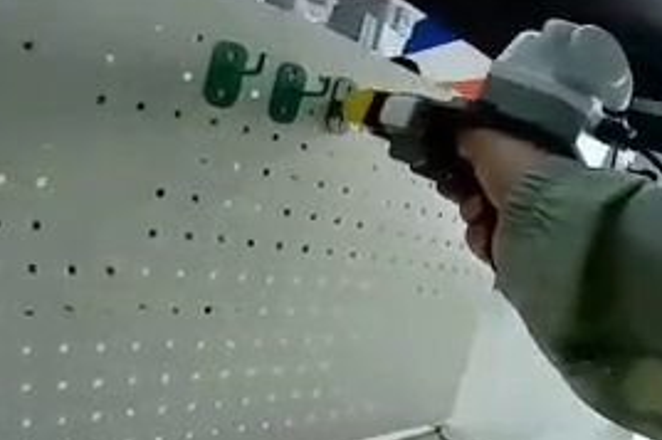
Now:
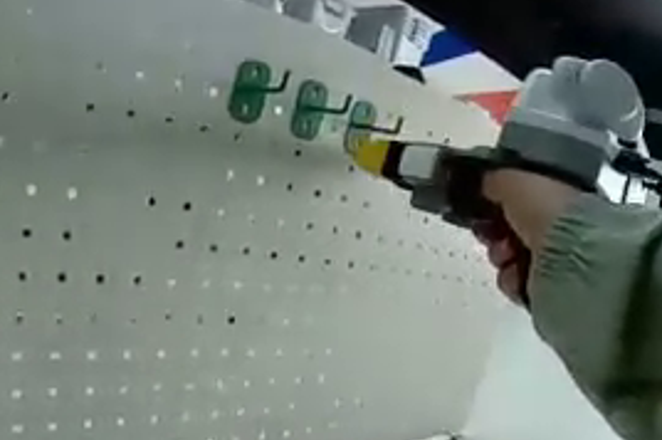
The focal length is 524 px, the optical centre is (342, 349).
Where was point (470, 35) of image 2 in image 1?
[453, 23]
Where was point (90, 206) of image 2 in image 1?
[63, 195]
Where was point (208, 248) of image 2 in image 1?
[183, 236]
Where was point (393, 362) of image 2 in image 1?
[376, 351]
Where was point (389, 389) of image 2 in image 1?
[371, 378]
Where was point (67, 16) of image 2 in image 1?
[39, 1]
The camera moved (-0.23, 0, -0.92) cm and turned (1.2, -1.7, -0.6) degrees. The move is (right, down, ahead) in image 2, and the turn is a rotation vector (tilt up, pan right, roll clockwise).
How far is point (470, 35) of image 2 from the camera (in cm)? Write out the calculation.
Match in image 1: (453, 23)
Lens distortion: too large to triangulate
Estimated depth ≈ 359.1 cm
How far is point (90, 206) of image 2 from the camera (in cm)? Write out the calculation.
Match in image 1: (63, 195)
Lens distortion: too large to triangulate
Estimated depth ≈ 27.8 cm
